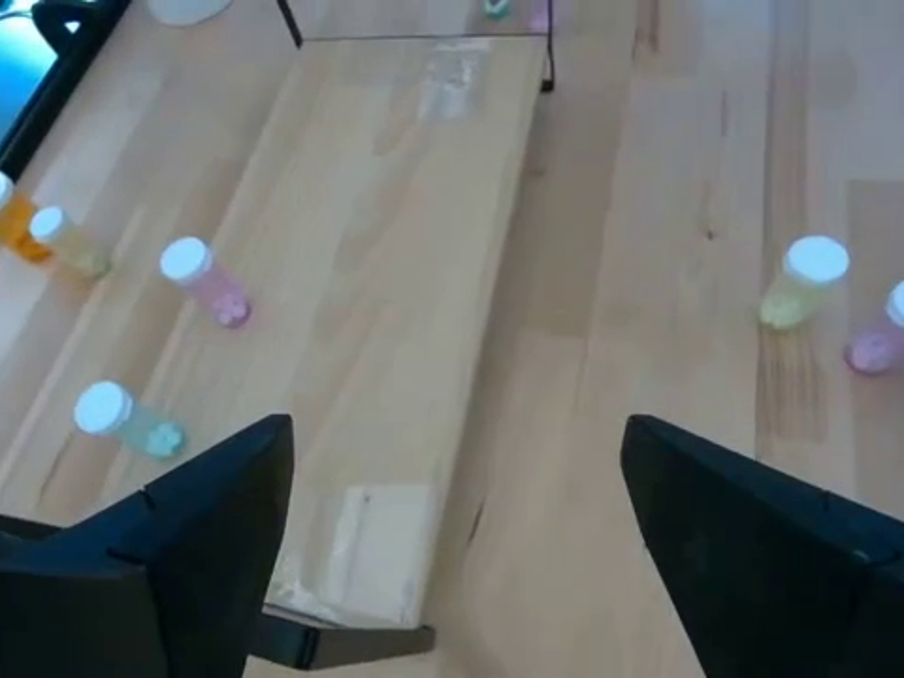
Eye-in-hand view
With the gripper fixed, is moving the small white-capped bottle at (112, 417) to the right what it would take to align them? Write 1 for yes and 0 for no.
1
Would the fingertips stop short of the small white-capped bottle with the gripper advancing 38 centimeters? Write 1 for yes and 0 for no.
0
